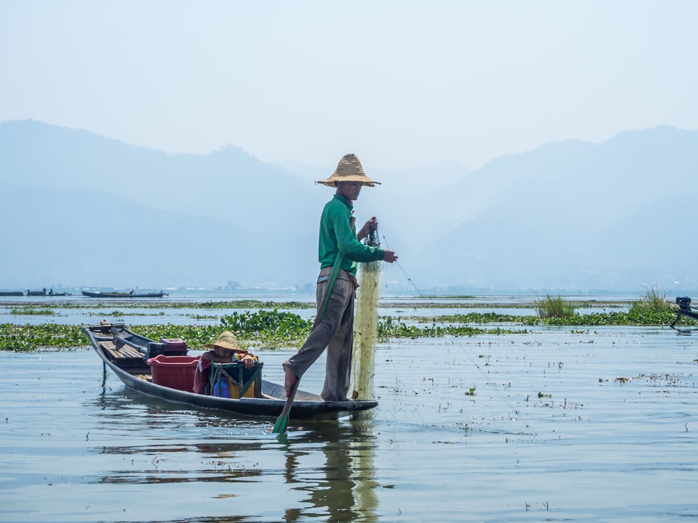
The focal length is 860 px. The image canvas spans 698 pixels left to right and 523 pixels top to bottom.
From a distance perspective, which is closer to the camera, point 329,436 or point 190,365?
point 329,436

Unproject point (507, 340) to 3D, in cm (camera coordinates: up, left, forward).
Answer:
(-250, -501, 2703)

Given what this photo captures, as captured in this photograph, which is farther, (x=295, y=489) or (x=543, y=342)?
(x=543, y=342)

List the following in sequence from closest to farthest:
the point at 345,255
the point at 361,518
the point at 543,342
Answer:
the point at 361,518, the point at 345,255, the point at 543,342

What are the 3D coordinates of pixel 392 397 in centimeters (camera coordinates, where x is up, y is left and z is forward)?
(-220, -70, 1379)

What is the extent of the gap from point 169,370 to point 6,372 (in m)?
6.65

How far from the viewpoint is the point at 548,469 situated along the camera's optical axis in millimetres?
8180

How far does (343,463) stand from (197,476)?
4.87 ft

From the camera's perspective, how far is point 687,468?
8141 mm

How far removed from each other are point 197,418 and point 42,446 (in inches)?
102

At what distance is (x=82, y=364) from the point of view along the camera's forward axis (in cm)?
2050

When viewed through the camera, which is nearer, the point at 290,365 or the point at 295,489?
the point at 295,489

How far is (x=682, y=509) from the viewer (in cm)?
670

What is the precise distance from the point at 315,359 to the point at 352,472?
7.10 feet

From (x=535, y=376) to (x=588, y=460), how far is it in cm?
817

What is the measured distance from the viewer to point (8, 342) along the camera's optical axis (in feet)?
82.7

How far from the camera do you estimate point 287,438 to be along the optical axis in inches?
396

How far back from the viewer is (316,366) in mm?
11227

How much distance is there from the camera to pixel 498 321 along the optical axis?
40469mm

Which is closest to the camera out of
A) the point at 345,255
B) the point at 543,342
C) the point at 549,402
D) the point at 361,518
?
the point at 361,518

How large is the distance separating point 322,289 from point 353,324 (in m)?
0.66

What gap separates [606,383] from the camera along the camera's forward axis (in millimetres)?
15242

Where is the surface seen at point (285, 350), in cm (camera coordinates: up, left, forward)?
(-251, 178, 2417)
